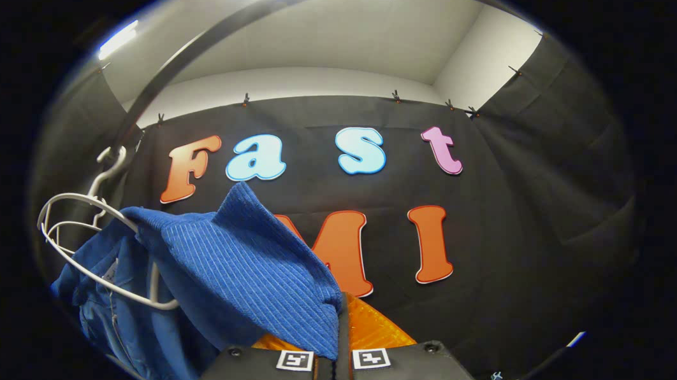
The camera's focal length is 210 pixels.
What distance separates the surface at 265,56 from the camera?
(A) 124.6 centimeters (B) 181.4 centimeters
B

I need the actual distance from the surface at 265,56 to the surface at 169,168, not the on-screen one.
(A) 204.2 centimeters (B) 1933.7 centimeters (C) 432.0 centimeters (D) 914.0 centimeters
A

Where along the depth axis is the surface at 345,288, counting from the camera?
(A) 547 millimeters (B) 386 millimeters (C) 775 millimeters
A

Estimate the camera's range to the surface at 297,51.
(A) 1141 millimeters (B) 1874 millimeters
B

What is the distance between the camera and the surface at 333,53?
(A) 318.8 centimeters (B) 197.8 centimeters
B

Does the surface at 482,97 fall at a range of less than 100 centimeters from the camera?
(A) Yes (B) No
B

